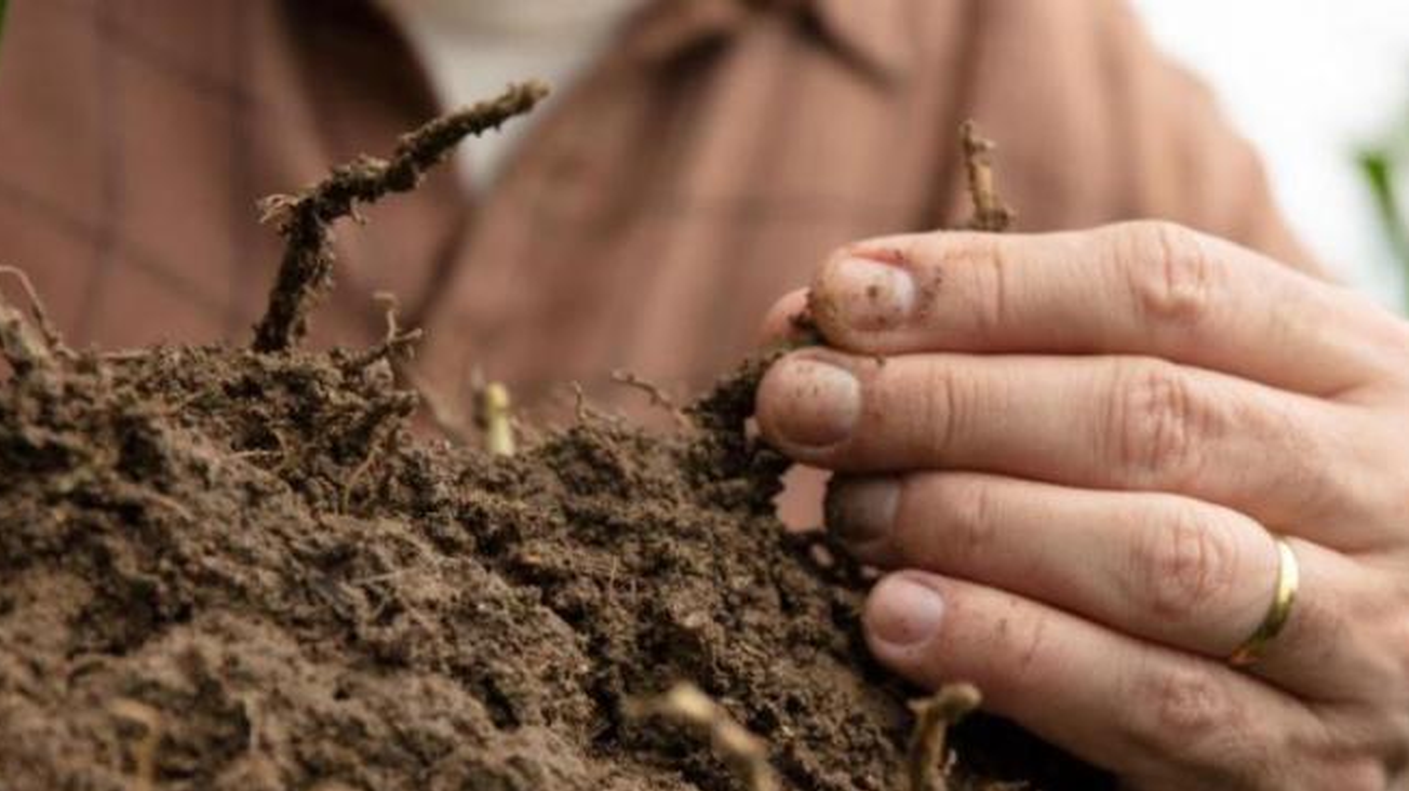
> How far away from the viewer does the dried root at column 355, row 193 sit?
0.507 m
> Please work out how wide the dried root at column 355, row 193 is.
0.006 m
